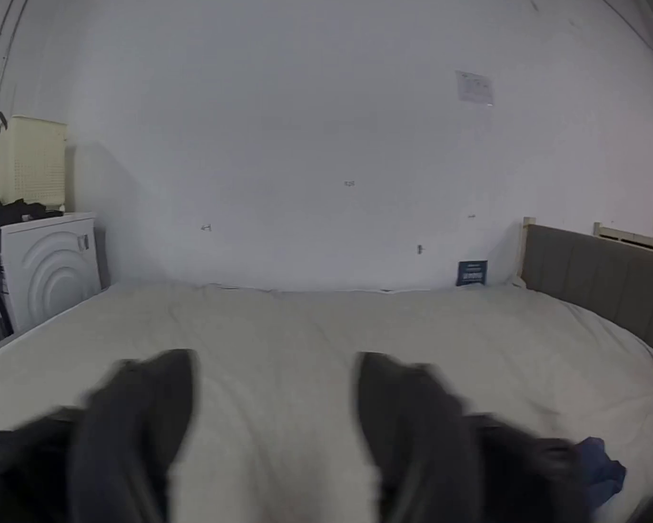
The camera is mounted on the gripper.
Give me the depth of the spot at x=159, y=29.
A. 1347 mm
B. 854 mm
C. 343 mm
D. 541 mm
B
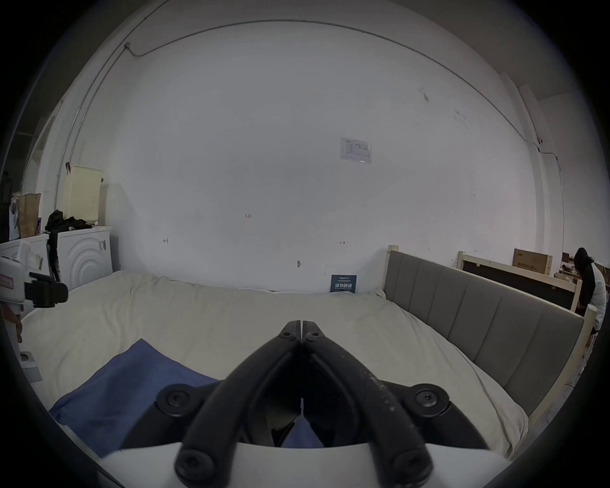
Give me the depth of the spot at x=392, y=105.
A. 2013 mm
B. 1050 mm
B
